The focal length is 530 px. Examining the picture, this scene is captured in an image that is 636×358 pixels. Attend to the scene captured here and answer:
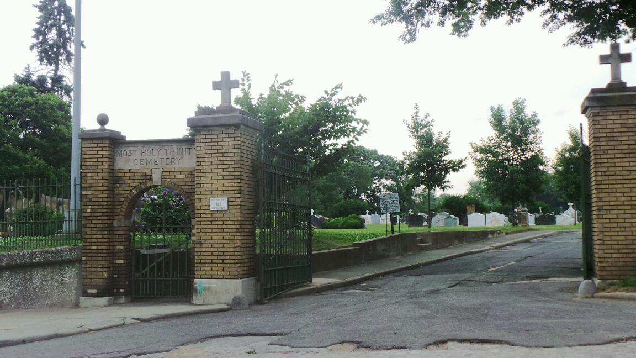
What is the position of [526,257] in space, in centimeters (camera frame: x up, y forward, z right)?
(-253, 1708, 674)

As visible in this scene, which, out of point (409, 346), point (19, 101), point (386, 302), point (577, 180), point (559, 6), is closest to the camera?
point (409, 346)

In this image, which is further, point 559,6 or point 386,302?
point 559,6

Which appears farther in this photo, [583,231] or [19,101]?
[19,101]

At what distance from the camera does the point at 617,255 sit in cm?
920

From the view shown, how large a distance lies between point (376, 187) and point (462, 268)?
2516 inches

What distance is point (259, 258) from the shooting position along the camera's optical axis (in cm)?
1071

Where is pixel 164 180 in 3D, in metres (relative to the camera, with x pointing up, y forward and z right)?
(-0.04, 10.56, -3.07)

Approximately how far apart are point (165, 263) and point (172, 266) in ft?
0.88

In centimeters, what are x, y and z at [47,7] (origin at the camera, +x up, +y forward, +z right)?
(1443, 4444, -2279)

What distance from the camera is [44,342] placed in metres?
7.41

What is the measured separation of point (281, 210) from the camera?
427 inches

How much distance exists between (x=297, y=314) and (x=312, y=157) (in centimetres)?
850

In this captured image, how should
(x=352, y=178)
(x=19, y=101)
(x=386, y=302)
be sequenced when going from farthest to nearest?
(x=352, y=178) > (x=19, y=101) > (x=386, y=302)

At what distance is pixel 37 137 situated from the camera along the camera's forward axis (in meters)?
36.3

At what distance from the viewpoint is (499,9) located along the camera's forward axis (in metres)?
14.9

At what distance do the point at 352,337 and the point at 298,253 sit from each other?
5214 mm

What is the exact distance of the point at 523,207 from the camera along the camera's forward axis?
135 feet

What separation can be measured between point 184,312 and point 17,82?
40326 mm

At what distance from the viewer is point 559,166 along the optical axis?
47.3 metres

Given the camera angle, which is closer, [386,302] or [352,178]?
[386,302]

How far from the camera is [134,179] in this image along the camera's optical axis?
10.7 m

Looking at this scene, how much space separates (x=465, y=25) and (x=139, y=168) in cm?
1059
